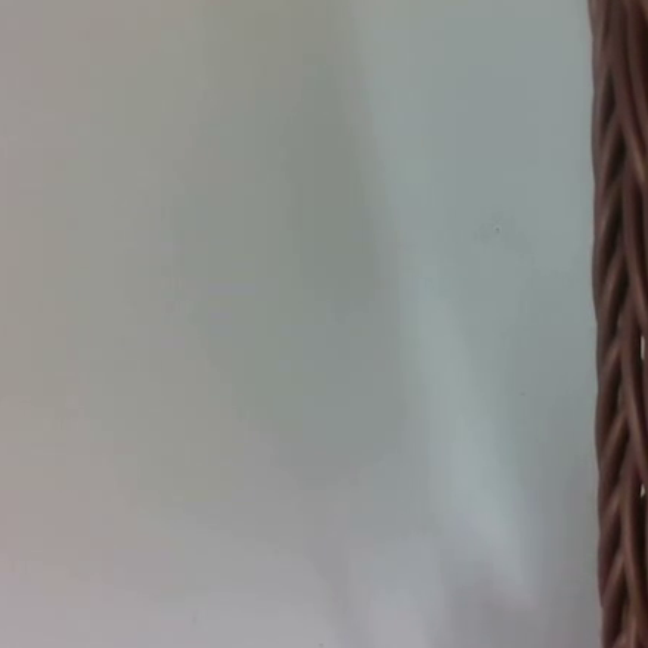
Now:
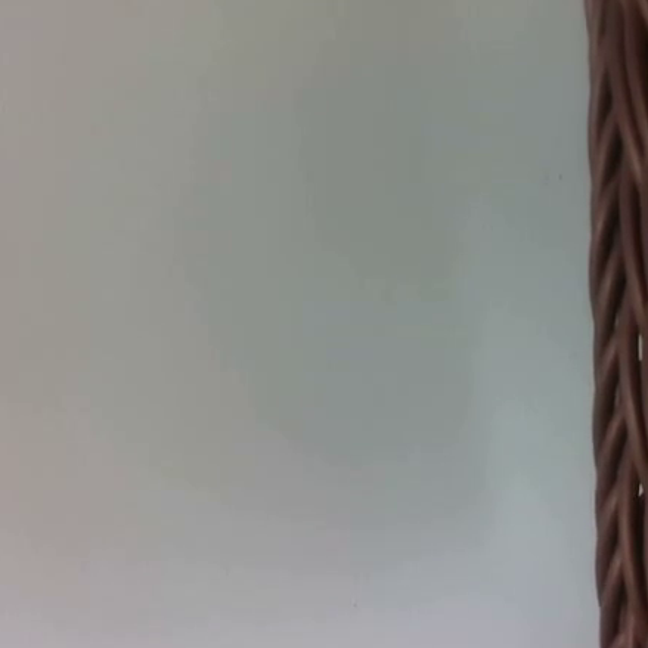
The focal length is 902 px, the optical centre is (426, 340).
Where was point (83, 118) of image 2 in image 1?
[43, 197]
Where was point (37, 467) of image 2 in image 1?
[8, 524]
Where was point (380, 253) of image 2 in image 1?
[329, 306]
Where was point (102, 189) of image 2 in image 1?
[63, 261]
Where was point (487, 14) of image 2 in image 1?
[420, 82]
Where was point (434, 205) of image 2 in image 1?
[379, 260]
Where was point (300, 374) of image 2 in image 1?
[257, 423]
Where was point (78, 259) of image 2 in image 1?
[42, 326]
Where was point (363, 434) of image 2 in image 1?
[321, 478]
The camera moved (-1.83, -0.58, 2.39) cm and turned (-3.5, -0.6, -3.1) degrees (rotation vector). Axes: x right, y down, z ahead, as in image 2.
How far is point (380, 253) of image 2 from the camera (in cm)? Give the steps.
Match in image 1: (329, 306)
Lens distortion: small
Without the rotation = (329, 306) rotated by (3.5, 0.6, 3.1) degrees = (342, 246)
Parallax in x = 342 - 380 = -38 px
Pixels from centre = 342 - 426 = -84 px
Depth = (focal length * move right - pixels from centre * move ahead) / parallax = (902 * (-1.83) - (-84) * 2.39) / (-38) = (-1650.66 - (-200.76)) / (-38) = -1449.9 / (-38) = 38.2 cm
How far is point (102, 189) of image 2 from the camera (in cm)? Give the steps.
Match in image 1: (63, 261)
Lens distortion: small
Without the rotation = (63, 261) rotated by (3.5, 0.6, 3.1) degrees = (77, 186)
Parallax in x = 77 - 102 = -25 px
Pixels from centre = 77 - 426 = -349 px
Depth = (focal length * move right - pixels from centre * move ahead) / parallax = (902 * (-1.83) - (-349) * 2.39) / (-25) = (-1650.66 - (-834.11)) / (-25) = -816.55 / (-25) = 32.7 cm
